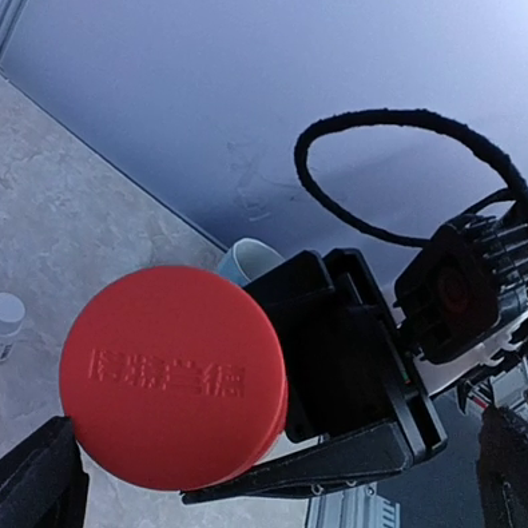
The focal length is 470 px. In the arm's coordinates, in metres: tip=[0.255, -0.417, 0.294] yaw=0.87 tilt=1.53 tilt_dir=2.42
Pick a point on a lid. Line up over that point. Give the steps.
Lid: at (173, 380)
Going straight down, the gripper lands at: (280, 444)
Gap right in the image ≈ -0.026 m
Gap up in the image ≈ 0.006 m
Image right, in the arm's axes = (cos(yaw), sin(yaw)) = (cos(0.87), sin(0.87)) = (0.645, 0.764)
Image up, in the arm's axes = (-sin(yaw), cos(yaw)) = (-0.764, 0.645)
Move = gap right * image right + gap up * image up = -0.026 * (0.645, 0.764) + 0.006 * (-0.764, 0.645) = (-0.021, -0.016) m
Target = tip + move = (0.255, -0.417) + (-0.021, -0.016) = (0.234, -0.433) m
Distance to move = sqrt((-0.021)^2 + (-0.016)^2) = 0.026 m
Lined up already (within 0.02 m)? 0.026 >= 0.02, so no
